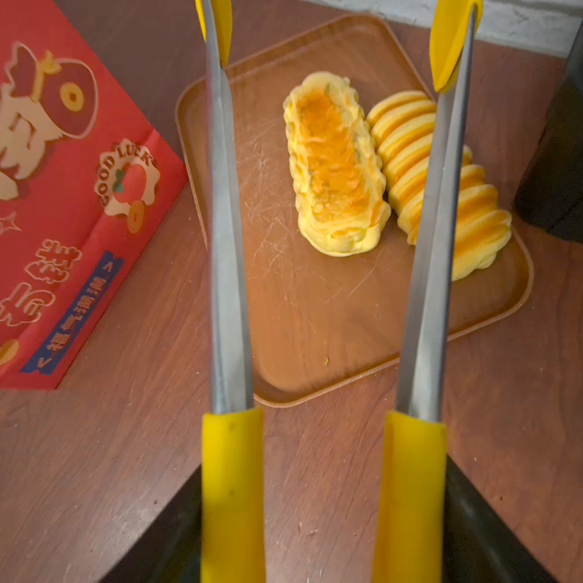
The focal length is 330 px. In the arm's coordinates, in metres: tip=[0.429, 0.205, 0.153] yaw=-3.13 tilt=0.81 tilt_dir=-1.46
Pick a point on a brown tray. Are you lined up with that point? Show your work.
Brown tray: at (326, 304)
Spot straight below the gripper: (353, 438)
Error right in the image ≈ -0.019 m
Error up in the image ≈ 0.088 m
Image right, in the arm's axes = (cos(yaw), sin(yaw)) = (cos(-3.13), sin(-3.13)) = (-1.000, -0.012)
Image up, in the arm's axes = (-sin(yaw), cos(yaw)) = (0.012, -1.000)
Move = error right · image right + error up · image up = -0.019 · (-1.000, -0.012) + 0.088 · (0.012, -1.000) = (0.020, -0.088) m
New position = tip + move = (0.429, 0.205) + (0.020, -0.088) = (0.449, 0.117) m
Length of the move = √(0.020² + (-0.088)²) = 0.090 m
Lined up (within 0.02 m)? 0.090 ≥ 0.02, so no
